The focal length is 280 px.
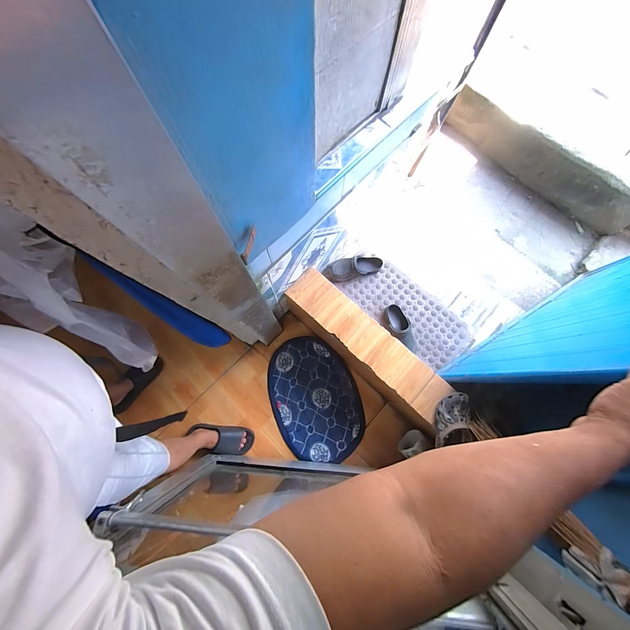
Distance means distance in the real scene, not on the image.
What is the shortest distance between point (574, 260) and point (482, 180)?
0.673m

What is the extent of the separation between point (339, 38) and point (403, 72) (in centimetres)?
36.0

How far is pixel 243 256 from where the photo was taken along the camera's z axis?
0.576 m

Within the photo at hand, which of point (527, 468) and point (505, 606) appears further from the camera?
point (505, 606)

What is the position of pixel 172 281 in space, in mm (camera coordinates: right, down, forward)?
(-279, -66, 541)

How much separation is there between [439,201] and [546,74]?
89.8cm

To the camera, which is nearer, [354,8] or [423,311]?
[354,8]

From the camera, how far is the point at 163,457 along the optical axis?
2.577 feet

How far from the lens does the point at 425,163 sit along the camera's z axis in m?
1.598

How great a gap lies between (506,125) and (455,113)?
1.060 ft

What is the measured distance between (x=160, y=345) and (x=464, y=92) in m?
2.197

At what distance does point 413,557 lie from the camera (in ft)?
0.612

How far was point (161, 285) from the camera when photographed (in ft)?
1.733

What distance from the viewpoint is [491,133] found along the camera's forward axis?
1.627m

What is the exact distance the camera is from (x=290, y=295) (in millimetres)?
1087

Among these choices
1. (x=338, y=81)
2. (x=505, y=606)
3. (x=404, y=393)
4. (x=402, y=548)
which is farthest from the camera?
(x=404, y=393)

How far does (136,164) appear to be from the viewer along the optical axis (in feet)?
0.903

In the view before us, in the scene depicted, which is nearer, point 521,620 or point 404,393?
point 521,620

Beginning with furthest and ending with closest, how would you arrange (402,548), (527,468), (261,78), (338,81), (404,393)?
(404,393)
(338,81)
(261,78)
(527,468)
(402,548)

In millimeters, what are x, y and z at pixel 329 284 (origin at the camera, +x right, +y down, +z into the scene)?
(58, -123, 1104)

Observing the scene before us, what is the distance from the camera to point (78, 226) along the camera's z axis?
332mm

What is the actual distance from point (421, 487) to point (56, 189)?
0.460m

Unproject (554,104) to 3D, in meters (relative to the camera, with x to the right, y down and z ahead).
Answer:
(1.371, -1.206, 1.580)
